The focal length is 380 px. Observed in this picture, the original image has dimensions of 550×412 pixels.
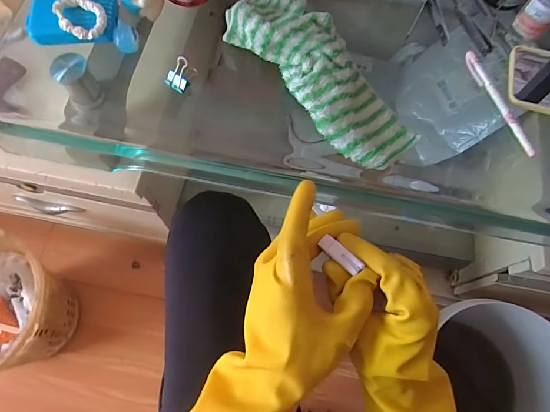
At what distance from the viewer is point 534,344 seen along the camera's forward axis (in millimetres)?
630

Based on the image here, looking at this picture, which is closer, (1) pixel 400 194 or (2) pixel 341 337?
(2) pixel 341 337

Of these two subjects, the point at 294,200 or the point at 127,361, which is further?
the point at 127,361

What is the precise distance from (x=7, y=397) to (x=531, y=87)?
1068 mm

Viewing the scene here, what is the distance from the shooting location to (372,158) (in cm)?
39.0

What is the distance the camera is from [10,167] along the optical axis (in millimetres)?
542

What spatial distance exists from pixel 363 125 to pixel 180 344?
0.339m

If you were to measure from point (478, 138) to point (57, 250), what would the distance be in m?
0.896

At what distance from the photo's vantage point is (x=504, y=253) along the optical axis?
613 mm

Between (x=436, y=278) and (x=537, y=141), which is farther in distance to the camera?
(x=436, y=278)

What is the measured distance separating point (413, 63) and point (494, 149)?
23.2 centimetres

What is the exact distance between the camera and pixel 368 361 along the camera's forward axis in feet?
0.955

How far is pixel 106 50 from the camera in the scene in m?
0.522

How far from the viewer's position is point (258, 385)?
0.282 metres

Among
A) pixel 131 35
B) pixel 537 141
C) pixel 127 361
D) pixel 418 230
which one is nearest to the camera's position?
pixel 131 35

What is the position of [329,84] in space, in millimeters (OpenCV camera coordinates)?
(59, -131, 409)

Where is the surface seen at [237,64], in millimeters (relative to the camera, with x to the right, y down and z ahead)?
(-77, -287, 766)

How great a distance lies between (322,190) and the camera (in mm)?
714

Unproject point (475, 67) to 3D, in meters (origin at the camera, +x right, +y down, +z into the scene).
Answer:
(0.236, -0.163, 0.448)

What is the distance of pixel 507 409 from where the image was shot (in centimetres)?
67.8

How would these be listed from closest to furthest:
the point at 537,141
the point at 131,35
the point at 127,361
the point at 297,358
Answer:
the point at 297,358 < the point at 131,35 < the point at 537,141 < the point at 127,361

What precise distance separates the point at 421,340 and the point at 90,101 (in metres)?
0.467

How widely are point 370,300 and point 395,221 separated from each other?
18.71 inches
